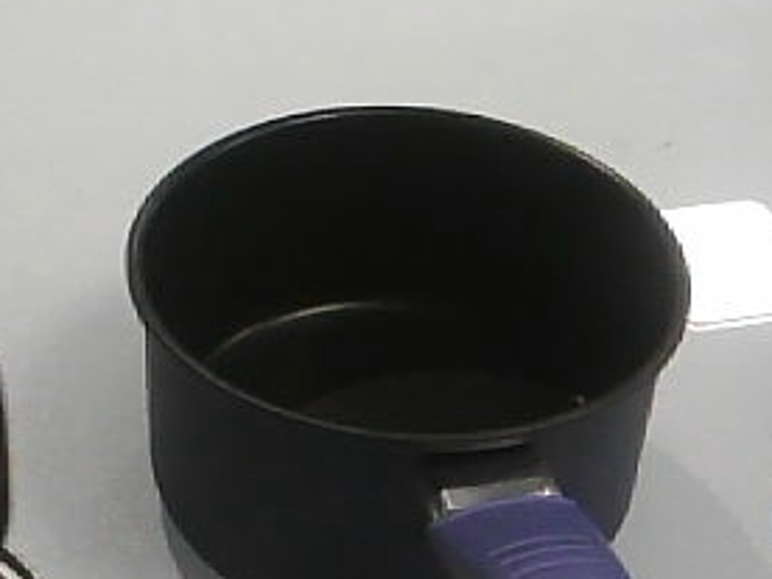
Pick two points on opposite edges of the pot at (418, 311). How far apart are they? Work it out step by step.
Real span ≈ 13.6 cm
Edge pixels: (183, 535), (637, 469)
Apparent span = √((637 − 183)² + (535 − 469)²) = 459 px
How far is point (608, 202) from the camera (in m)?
0.452
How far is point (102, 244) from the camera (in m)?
0.553
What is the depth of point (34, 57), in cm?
68.5
